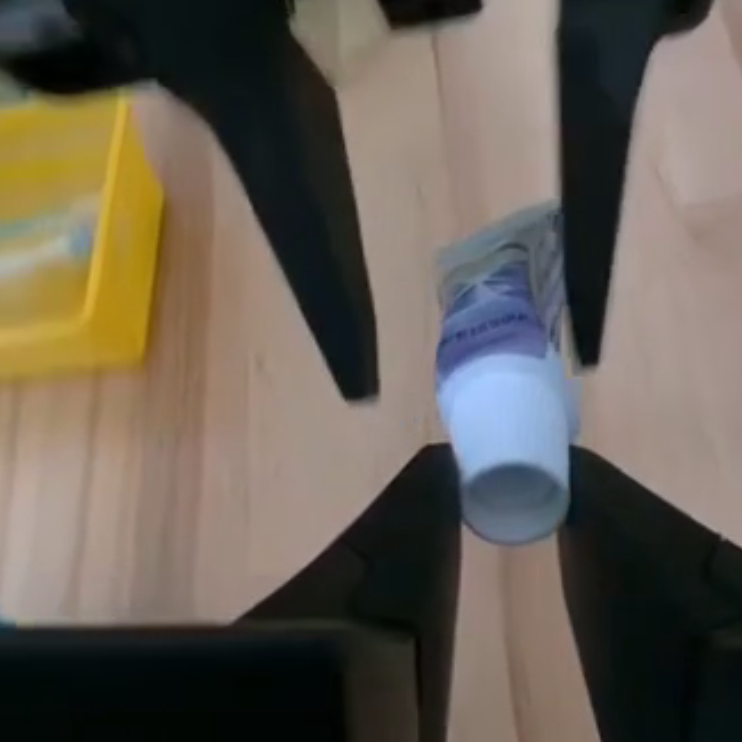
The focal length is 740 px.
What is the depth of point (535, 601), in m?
0.250
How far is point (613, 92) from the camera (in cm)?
11.1
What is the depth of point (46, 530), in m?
0.293
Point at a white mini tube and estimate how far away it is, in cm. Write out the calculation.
Position in the image: (505, 398)
Edges: (436, 384), (563, 372)
Span in pixels = √((563 − 436)² + (384 − 372)²) = 128 px
True span ≈ 1.9 cm
Distance from the camera = focal length × true span ÷ span in pixels = 740 × 1.9 ÷ 128 = 11.0 cm
